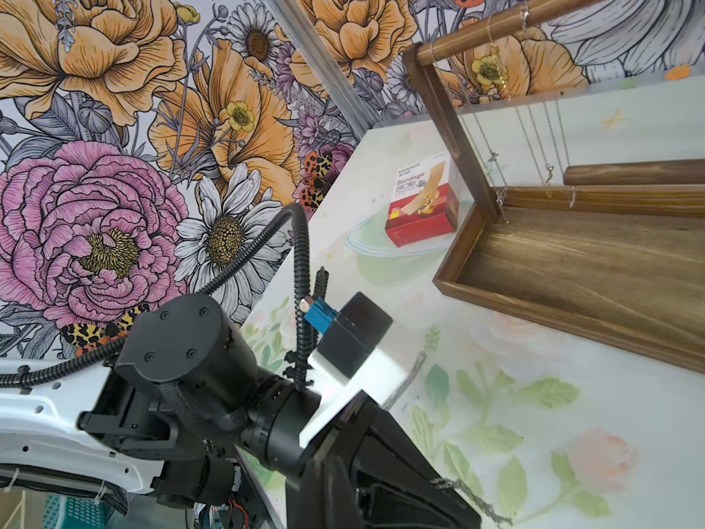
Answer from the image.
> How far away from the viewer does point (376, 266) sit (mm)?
Roughly 598 millimetres
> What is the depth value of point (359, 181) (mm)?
Roughly 776 millimetres
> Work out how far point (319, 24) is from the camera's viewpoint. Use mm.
Roughly 747 millimetres
